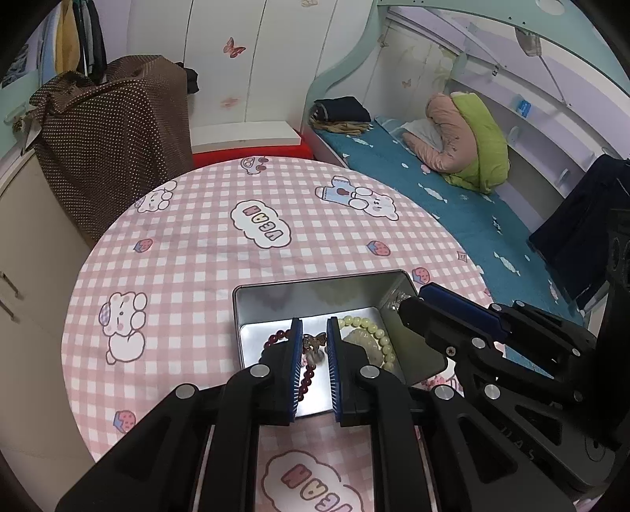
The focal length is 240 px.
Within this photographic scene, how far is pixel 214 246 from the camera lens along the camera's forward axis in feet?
0.879

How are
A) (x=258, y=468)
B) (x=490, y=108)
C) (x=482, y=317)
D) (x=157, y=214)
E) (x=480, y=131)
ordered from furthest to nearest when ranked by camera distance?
(x=490, y=108) > (x=480, y=131) > (x=157, y=214) > (x=258, y=468) > (x=482, y=317)

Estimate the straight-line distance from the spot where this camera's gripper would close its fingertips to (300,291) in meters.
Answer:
0.061

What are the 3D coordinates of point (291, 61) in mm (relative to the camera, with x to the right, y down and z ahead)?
(-147, -1207, 1076)

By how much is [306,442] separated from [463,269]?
0.320 metres

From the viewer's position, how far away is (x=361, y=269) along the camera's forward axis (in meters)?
0.289

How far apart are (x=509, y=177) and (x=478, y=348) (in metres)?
1.862

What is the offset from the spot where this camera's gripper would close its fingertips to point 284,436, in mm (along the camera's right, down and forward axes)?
(-26, 105, 31)

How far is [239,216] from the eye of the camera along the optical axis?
30.5 cm

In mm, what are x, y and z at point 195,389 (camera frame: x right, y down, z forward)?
(-41, 42, 67)

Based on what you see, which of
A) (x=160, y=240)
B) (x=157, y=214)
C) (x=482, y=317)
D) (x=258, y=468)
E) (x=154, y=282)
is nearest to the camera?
(x=482, y=317)

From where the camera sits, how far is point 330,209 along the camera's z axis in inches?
13.77

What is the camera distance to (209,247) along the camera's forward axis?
26.6cm

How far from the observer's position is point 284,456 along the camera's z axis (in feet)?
0.491

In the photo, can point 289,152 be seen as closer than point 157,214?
No

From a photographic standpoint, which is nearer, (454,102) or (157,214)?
(157,214)

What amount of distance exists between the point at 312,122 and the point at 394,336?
146.5 cm

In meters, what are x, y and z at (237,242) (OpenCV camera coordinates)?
(-0.094, -0.026, 0.279)

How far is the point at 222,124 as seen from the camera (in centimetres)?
125.3

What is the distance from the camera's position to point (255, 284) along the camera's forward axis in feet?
0.551

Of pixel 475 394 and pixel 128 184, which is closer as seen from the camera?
pixel 475 394

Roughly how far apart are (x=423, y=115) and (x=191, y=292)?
2176 mm

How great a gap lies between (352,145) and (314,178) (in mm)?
984

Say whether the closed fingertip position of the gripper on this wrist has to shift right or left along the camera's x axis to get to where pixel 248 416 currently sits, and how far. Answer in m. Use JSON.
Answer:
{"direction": "left", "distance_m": 0.019}

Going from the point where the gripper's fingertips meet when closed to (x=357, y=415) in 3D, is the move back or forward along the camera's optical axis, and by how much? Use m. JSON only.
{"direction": "back", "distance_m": 0.065}

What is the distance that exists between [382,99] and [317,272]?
176.6 centimetres

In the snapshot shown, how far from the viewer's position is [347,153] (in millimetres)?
1138
